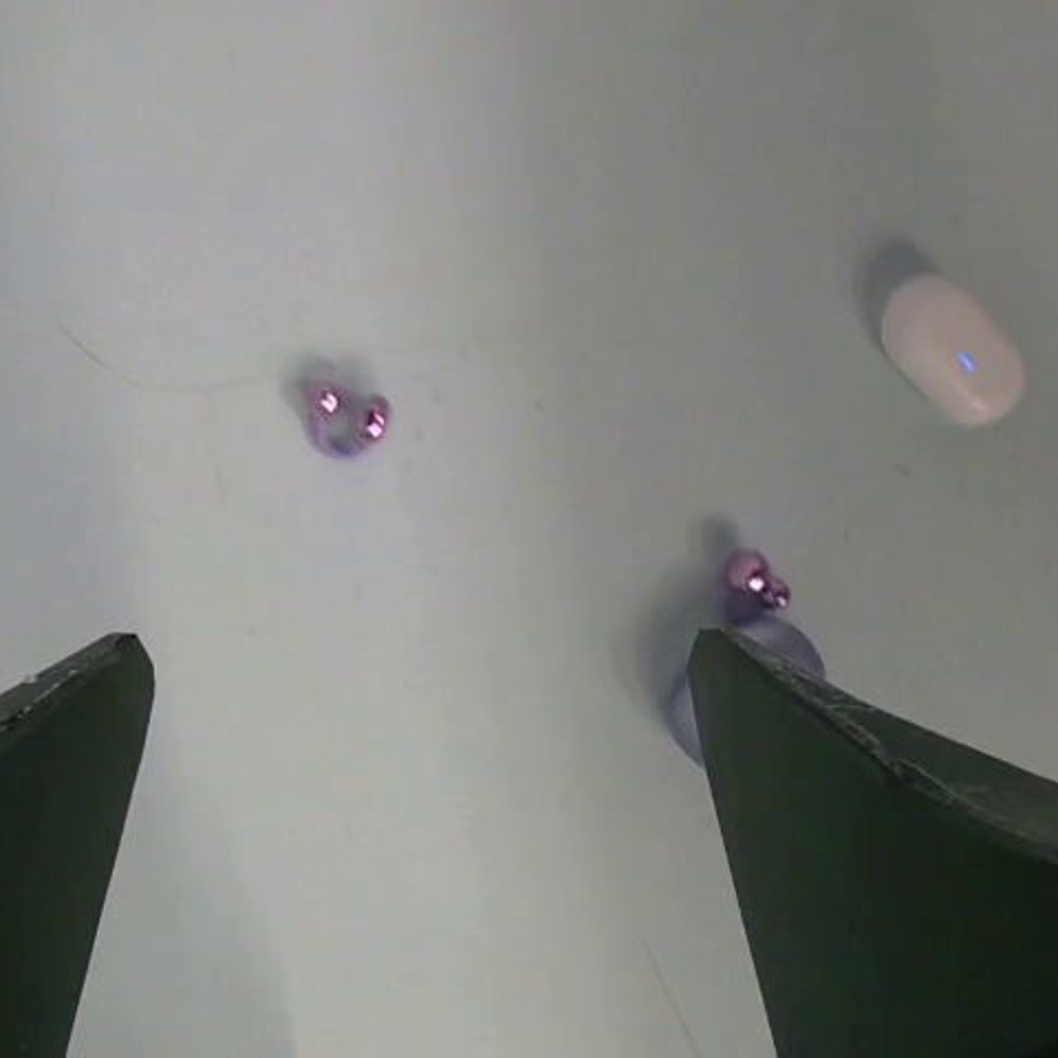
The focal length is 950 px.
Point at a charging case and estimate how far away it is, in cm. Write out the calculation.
Position in the image: (948, 351)
Opposite edges: (893, 292), (1010, 409)
Size in pixels = √((1010 − 893)² + (409 − 292)²) = 165 px
True size ≈ 6.7 cm
Distance from the camera = focal length × true size ÷ size in pixels = 950 × 6.7 ÷ 165 = 38.6 cm
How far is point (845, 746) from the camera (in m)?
0.10
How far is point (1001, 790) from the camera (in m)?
0.09
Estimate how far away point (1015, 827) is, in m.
0.07
